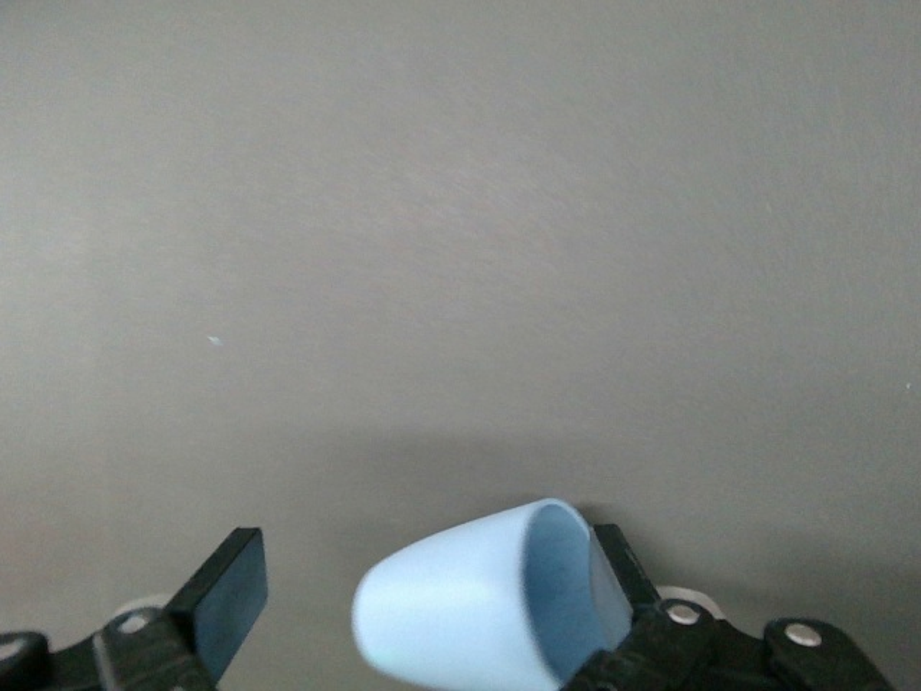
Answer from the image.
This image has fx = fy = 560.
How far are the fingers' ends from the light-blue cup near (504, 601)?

Close to 2.1 inches.

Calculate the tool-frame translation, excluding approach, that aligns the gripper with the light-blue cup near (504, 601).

It's 1.0 inches right and 1.2 inches down in the gripper's frame.

